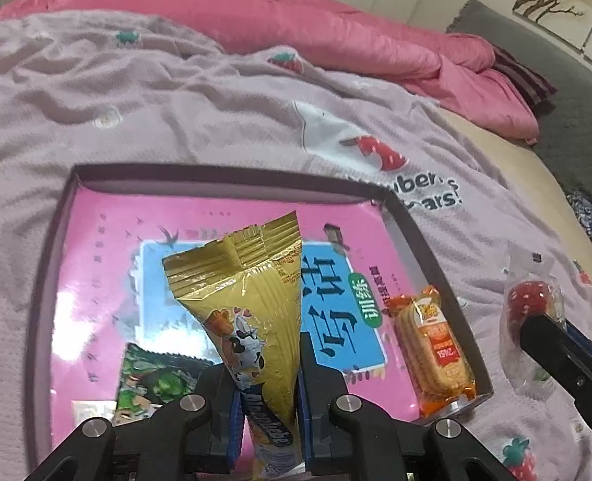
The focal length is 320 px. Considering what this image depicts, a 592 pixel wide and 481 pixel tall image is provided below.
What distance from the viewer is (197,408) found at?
0.072 metres

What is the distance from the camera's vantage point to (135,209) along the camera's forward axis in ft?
0.750

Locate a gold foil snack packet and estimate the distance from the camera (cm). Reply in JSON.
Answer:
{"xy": [249, 302], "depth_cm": 8.0}

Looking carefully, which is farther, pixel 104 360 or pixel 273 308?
pixel 104 360

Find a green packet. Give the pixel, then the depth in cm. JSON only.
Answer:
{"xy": [150, 380], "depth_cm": 13.7}

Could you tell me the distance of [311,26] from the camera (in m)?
0.596

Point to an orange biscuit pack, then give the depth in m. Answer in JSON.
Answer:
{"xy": [435, 349], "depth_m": 0.210}

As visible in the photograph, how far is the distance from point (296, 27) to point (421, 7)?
8.210 ft

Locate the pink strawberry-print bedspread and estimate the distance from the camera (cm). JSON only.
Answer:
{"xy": [71, 108], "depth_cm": 26.0}

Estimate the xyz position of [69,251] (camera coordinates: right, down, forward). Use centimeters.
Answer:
(-15.5, 0.6, 18.2)

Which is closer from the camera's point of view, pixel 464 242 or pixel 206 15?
pixel 464 242

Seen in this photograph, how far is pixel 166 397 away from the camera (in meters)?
0.136

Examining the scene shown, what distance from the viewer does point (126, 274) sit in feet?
0.635

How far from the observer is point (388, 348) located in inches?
8.98

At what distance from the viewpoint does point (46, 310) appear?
14.4 centimetres

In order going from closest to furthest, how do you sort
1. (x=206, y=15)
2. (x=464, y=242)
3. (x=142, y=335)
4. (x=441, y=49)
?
1. (x=142, y=335)
2. (x=464, y=242)
3. (x=206, y=15)
4. (x=441, y=49)

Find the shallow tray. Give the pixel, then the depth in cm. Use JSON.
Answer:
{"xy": [43, 296], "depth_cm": 14.4}

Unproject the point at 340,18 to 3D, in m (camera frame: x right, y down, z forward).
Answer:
(0.125, -0.577, 0.687)

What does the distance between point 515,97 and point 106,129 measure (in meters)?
1.553

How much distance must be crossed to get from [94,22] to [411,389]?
0.622 meters

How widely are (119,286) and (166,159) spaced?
0.141 m

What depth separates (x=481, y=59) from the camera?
3.845ft
